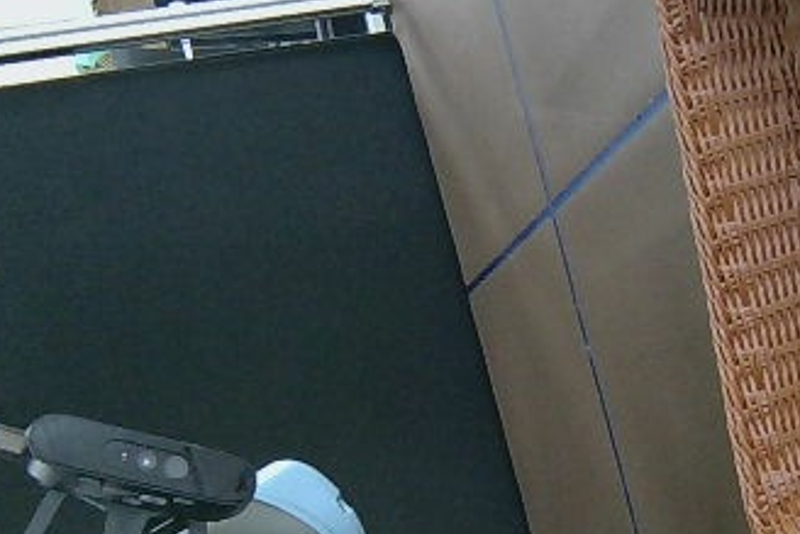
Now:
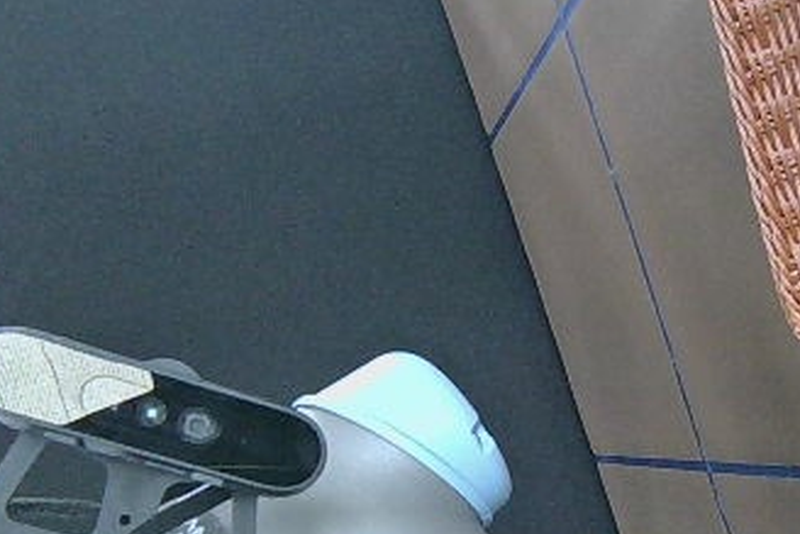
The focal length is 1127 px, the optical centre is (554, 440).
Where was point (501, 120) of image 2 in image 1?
[480, 276]
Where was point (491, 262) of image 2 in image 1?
[460, 402]
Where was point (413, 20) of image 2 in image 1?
[403, 173]
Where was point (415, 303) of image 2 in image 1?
[385, 437]
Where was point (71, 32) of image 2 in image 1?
[78, 162]
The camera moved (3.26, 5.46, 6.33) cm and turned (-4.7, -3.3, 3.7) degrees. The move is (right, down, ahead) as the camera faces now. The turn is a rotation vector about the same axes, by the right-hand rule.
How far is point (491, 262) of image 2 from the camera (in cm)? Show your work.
Match in image 1: (460, 402)
Lens distortion: small
Without the rotation = (460, 402) rotated by (4.7, 3.3, -3.7) degrees = (519, 313)
Shift in y = 313 − 262 = 51 px
Pixels from centre = 313 − 440 = -127 px
Depth = (focal length × move down − pixels from centre × move ahead) ÷ shift = (1127 × 5.46 − (-127) × 6.33) ÷ 51 = (6153.42 − (-803.91)) ÷ 51 = 6957.33 ÷ 51 = 136.4 cm
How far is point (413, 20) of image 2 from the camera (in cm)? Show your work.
Match in image 1: (403, 173)
Lens distortion: small
Without the rotation = (403, 173) rotated by (4.7, 3.3, -3.7) degrees = (446, 84)
Shift in y = 84 − 20 = 64 px
Pixels from centre = 84 − 440 = -356 px
Depth = (focal length × move down − pixels from centre × move ahead) ÷ shift = (1127 × 5.46 − (-356) × 6.33) ÷ 64 = (6153.42 − (-2253.48)) ÷ 64 = 8406.9 ÷ 64 = 131.4 cm
